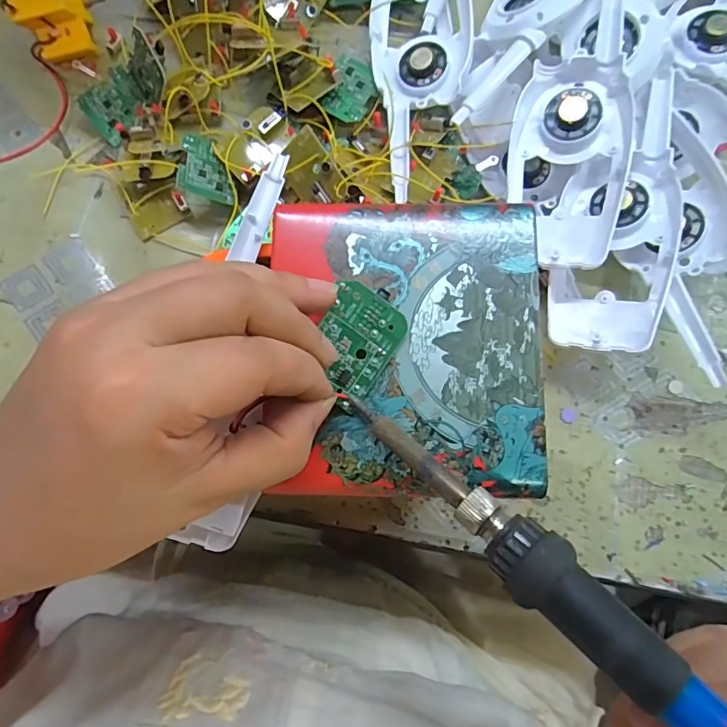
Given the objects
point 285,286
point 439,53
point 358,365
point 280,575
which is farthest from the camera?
point 280,575

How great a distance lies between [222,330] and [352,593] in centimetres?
25.3

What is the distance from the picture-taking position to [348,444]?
0.188m

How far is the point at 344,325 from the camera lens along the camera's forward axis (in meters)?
0.185

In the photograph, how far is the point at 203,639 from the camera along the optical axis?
0.856 ft

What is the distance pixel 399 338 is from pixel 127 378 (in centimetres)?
10.0

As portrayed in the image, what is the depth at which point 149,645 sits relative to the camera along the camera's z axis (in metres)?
0.270

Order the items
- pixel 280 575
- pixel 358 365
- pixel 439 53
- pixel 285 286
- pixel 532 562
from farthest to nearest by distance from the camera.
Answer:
pixel 280 575, pixel 439 53, pixel 358 365, pixel 285 286, pixel 532 562

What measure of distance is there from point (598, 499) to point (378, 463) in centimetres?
14.9

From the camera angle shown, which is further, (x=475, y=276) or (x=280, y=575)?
(x=280, y=575)

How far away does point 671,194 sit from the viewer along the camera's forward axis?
10.27 inches

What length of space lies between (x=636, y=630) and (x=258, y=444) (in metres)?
0.115

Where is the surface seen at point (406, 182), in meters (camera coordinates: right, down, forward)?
(0.024, -0.102, 0.281)

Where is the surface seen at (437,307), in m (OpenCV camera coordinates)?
(0.029, -0.022, 0.196)

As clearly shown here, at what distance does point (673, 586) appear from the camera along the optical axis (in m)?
0.258

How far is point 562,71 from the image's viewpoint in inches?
10.54

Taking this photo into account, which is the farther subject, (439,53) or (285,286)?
(439,53)

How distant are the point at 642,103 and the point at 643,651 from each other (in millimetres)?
276

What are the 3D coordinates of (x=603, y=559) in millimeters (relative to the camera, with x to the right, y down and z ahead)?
(125, 102, 260)

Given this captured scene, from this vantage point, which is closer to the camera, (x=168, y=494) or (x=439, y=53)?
(x=168, y=494)

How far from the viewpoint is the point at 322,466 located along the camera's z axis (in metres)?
0.187

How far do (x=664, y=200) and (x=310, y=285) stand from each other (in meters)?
0.207

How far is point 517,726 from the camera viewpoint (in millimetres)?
285
